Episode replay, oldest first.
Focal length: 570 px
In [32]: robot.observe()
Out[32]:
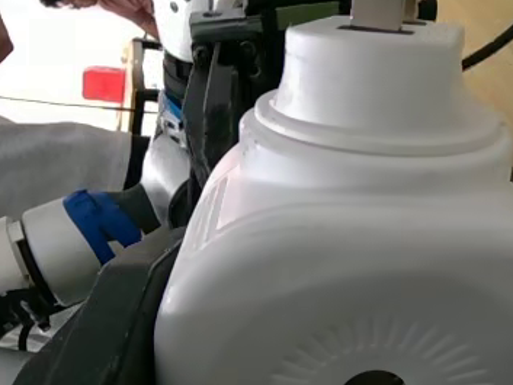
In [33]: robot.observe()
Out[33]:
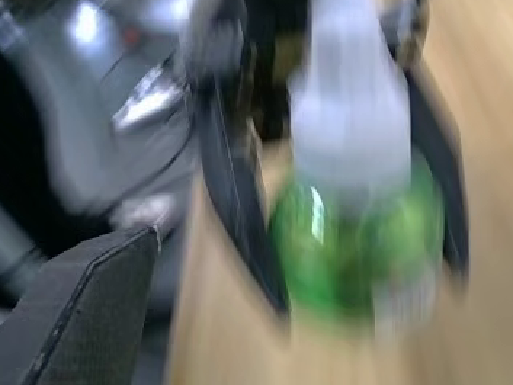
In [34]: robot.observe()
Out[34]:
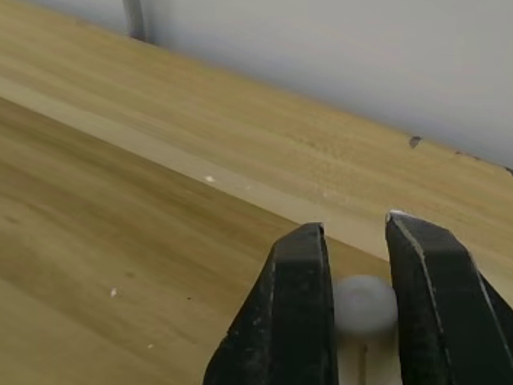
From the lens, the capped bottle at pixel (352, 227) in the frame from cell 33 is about 12.9 cm away.
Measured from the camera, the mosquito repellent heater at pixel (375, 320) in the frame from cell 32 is 6.7 cm away.
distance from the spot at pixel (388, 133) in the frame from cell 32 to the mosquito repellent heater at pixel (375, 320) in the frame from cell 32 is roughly 2.2 cm
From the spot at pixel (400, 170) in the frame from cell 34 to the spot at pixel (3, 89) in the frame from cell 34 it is 14.8 cm.
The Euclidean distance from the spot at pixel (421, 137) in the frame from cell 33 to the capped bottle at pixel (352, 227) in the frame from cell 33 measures 3.9 cm.
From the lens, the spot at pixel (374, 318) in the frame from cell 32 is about 6.7 cm away.
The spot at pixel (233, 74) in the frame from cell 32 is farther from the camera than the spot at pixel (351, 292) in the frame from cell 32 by 11.9 cm.
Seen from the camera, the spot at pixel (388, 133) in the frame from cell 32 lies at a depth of 6.6 cm.
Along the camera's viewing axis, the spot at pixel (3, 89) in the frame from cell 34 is 21.8 cm out.
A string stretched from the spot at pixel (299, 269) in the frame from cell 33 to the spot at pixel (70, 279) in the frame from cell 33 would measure 7.0 cm.
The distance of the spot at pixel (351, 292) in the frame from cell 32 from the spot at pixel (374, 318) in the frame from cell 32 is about 0.5 cm.
